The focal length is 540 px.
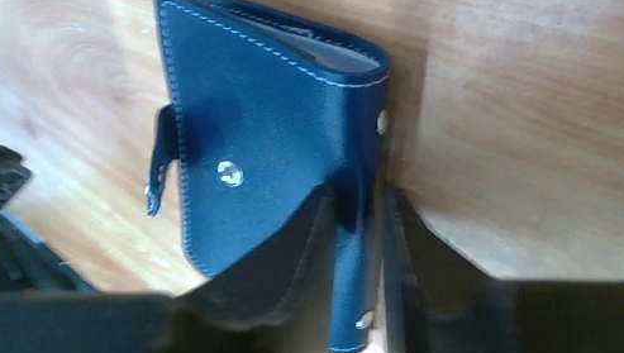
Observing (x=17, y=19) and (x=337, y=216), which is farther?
(x=17, y=19)

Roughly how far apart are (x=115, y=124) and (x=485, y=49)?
7.47 inches

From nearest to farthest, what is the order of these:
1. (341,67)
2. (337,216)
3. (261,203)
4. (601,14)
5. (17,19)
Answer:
(601,14)
(341,67)
(337,216)
(261,203)
(17,19)

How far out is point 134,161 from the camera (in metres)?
0.26

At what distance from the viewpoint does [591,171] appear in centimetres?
10.8

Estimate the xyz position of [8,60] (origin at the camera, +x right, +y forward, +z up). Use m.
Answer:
(-0.170, 0.315, 0.066)

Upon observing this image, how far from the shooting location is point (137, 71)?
0.22 metres

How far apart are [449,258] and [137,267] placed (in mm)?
258

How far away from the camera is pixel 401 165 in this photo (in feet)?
0.47

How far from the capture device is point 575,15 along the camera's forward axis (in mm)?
96

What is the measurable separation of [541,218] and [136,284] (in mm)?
264

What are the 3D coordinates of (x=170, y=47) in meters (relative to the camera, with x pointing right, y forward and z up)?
(-0.042, 0.162, 0.038)

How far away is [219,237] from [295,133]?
0.07 meters

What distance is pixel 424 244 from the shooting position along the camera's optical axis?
0.10m

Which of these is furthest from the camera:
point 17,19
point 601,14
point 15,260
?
point 15,260

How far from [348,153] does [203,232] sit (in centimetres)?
8.7

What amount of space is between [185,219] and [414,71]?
0.11 m

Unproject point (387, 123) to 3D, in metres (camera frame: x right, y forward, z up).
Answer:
(0.020, 0.141, 0.014)

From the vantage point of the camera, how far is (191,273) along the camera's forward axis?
0.886 feet

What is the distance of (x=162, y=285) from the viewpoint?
302 mm

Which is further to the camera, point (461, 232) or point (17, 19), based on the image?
point (17, 19)

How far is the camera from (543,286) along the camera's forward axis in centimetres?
3.4
